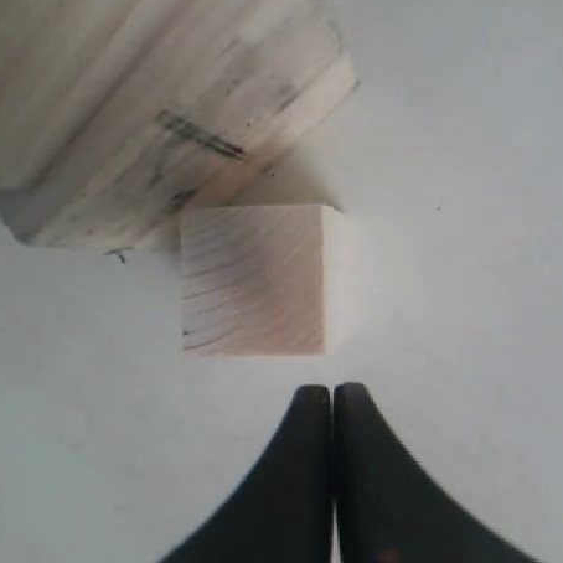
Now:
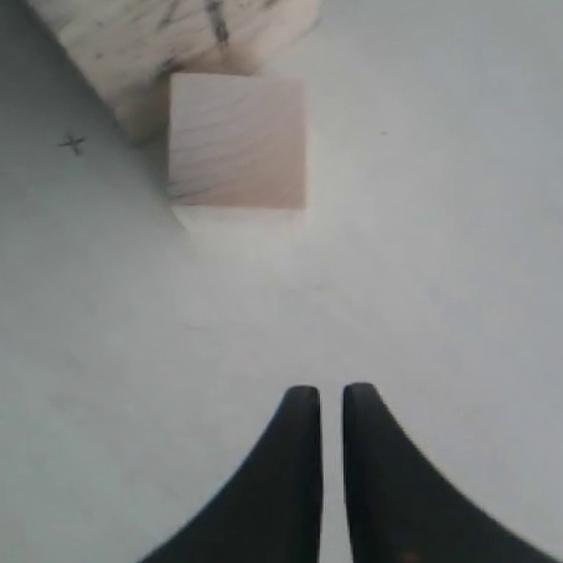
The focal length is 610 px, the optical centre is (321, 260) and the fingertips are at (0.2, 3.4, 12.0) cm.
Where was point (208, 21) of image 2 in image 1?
[210, 153]
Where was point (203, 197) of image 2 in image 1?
[218, 346]
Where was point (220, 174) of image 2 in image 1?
[232, 320]
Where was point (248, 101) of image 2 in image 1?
[257, 234]
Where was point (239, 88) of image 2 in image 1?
[248, 221]
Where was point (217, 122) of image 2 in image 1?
[226, 262]
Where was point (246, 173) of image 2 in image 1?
[259, 318]
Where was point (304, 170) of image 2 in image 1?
[320, 309]
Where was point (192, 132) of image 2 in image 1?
[201, 276]
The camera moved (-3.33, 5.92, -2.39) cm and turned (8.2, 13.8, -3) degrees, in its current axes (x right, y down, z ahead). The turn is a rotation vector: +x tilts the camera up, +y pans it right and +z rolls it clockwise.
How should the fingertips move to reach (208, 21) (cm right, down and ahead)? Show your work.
In image 1: (210, 153)
Lens distortion: small
Without the rotation = (210, 153) rotated by (-8.2, -13.8, 3) degrees = (55, 227)
Disparity in y = 227 - 21 = 206 px
Pixels from centre = 227 - 260 = -33 px
Depth = (focal length · move down - pixels from centre · move ahead) / disparity = (610 · 5.92 - (-33) · (-2.39)) / 206 = (3611.2 - 78.87) / 206 = 3532.33 / 206 = 17.1 cm
Right of the camera = (x - centre x) · depth / focal length = (208 - 321) · 17.1 / 610 = -3.2 cm
Down from the camera = (y - centre y) · depth / focal length = (21 - 260) · 17.1 / 610 = -6.7 cm
Offset = (right, down, depth) - fingertips = (-3.2, -6.7, 17.1) - (0.2, 3.4, 12.0) = (-3.4, -10.1, 5.1) cm
Between the fingers? no
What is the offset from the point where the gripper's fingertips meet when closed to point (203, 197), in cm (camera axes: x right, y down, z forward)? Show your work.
In image 1: (218, 346)
Lens distortion: small
Without the rotation = (218, 346) rotated by (-8.2, -13.8, 3) degrees = (43, 438)
Disparity in y = 438 - 197 = 241 px
Pixels from centre = 438 - 260 = 178 px
Depth = (focal length · move down - pixels from centre · move ahead) / disparity = (610 · 5.92 - 178 · (-2.39)) / 241 = (3611.2 - (-425.42)) / 241 = 4036.62 / 241 = 16.7 cm
Right of the camera = (x - centre x) · depth / focal length = (203 - 321) · 16.7 / 610 = -3.2 cm
Down from the camera = (y - centre y) · depth / focal length = (197 - 260) · 16.7 / 610 = -1.7 cm
Offset = (right, down, depth) - fingertips = (-3.2, -1.7, 16.7) - (0.2, 3.4, 12.0) = (-3.4, -5.1, 4.7) cm
Between the fingers? no
